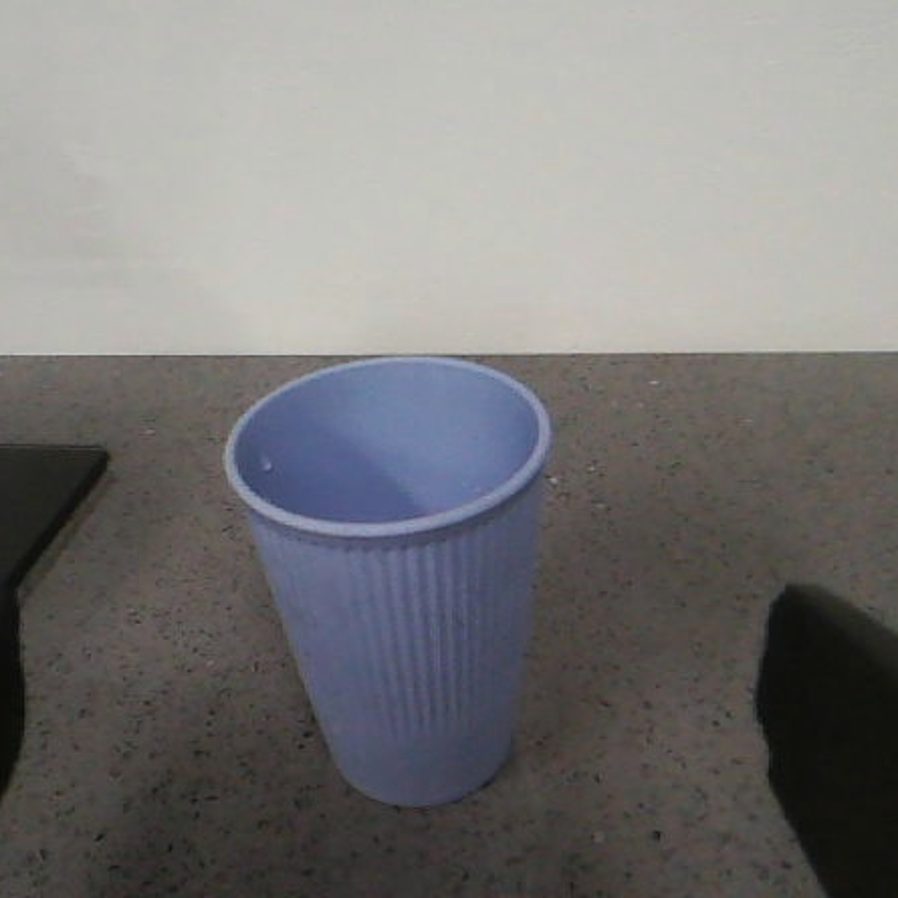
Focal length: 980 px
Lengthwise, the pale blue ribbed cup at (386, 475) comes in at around 4.8 inches.
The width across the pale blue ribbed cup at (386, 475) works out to 2.7 inches.
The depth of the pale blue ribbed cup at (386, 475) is 11.7 inches.
